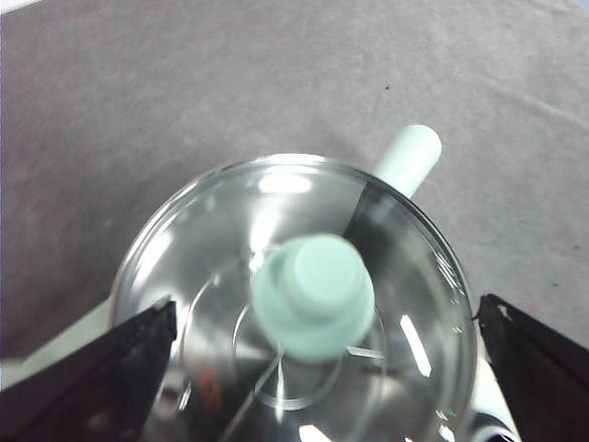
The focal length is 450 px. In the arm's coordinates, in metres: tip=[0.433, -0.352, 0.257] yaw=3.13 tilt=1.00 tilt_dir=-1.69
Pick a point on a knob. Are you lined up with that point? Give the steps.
Knob: pixel (313, 296)
Going straight down, the gripper lands at: (297, 396)
Offset right in the image ≈ -0.001 m
Offset up in the image ≈ 0.019 m
Image right, in the arm's axes = (cos(yaw), sin(yaw)) = (cos(3.13), sin(3.13)) = (-1.000, 0.012)
Image up, in the arm's axes = (-sin(yaw), cos(yaw)) = (-0.012, -1.000)
Move = offset right × image right + offset up × image up = -0.001 × (-1.000, 0.012) + 0.019 × (-0.012, -1.000) = (0.001, -0.019) m
New position = tip + move = (0.433, -0.352) + (0.001, -0.019) = (0.434, -0.371) m
Distance to move = √(0.001² + (-0.019)²) = 0.019 m
Lined up (within 0.02 m)? 0.019 < 0.02, so yes
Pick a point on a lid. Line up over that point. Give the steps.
Lid: pixel (292, 302)
Going straight down, the gripper lands at: (297, 396)
Offset right in the image ≈ -0.008 m
Offset up in the image ≈ 0.020 m
Image right, in the arm's axes = (cos(yaw), sin(yaw)) = (cos(3.13), sin(3.13)) = (-1.000, 0.012)
Image up, in the arm's axes = (-sin(yaw), cos(yaw)) = (-0.012, -1.000)
Move = offset right × image right + offset up × image up = -0.008 × (-1.000, 0.012) + 0.020 × (-0.012, -1.000) = (0.008, -0.020) m
New position = tip + move = (0.433, -0.352) + (0.008, -0.020) = (0.441, -0.372) m
Distance to move = √(0.008² + (-0.020)²) = 0.022 m
Lined up already (within 0.02 m)? 0.022 ≥ 0.02, so no
